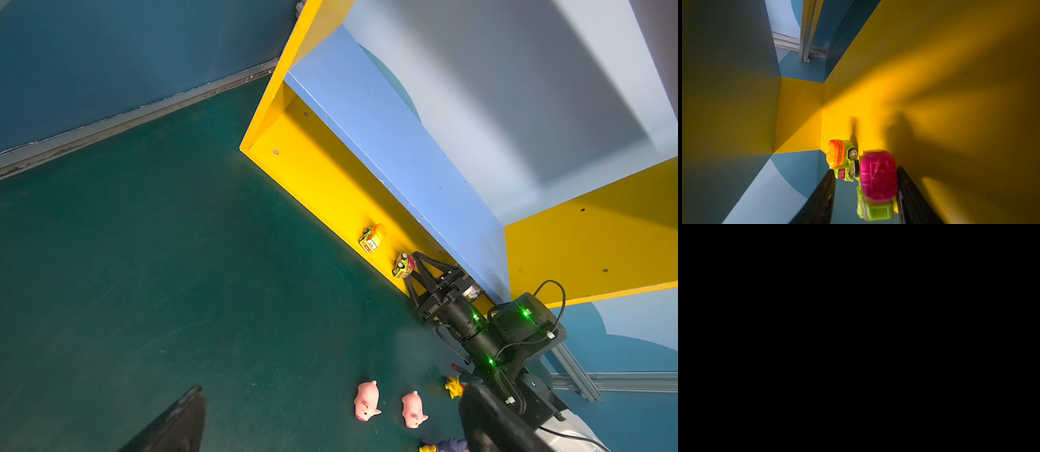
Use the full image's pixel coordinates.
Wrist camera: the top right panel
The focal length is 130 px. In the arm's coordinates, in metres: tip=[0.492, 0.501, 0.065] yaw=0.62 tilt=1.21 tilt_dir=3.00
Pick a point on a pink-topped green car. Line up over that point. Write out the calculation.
Pink-topped green car: at (879, 174)
Going straight down, the gripper lands at: (862, 177)
Offset right in the image ~ 0.015 m
Offset up in the image ~ 0.004 m
Image right, in the arm's axes = (cos(yaw), sin(yaw)) = (cos(0.62), sin(0.62)) = (0.814, 0.581)
Image up, in the arm's axes = (-sin(yaw), cos(yaw)) = (-0.581, 0.814)
Move = offset right * image right + offset up * image up = 0.015 * (0.814, 0.581) + 0.004 * (-0.581, 0.814) = (0.010, 0.012) m
Goal = tip + move = (0.492, 0.501) + (0.010, 0.012) = (0.502, 0.513) m
Length of the move = sqrt(0.010**2 + 0.012**2) = 0.016 m
Lined up before moving (within 0.02 m)? 0.016 < 0.02, so yes
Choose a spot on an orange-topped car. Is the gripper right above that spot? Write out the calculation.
Orange-topped car: at (837, 155)
Going straight down, the gripper lands at: (862, 177)
Offset right in the image ~ -0.066 m
Offset up in the image ~ 0.008 m
Image right, in the arm's axes = (cos(yaw), sin(yaw)) = (cos(0.62), sin(0.62)) = (0.814, 0.581)
Image up, in the arm's axes = (-sin(yaw), cos(yaw)) = (-0.581, 0.814)
Move = offset right * image right + offset up * image up = -0.066 * (0.814, 0.581) + 0.008 * (-0.581, 0.814) = (-0.058, -0.032) m
Goal = tip + move = (0.492, 0.501) + (-0.058, -0.032) = (0.434, 0.469) m
Length of the move = sqrt((-0.058)**2 + (-0.032)**2) = 0.066 m
Lined up (within 0.02 m)? 0.066 >= 0.02, so no
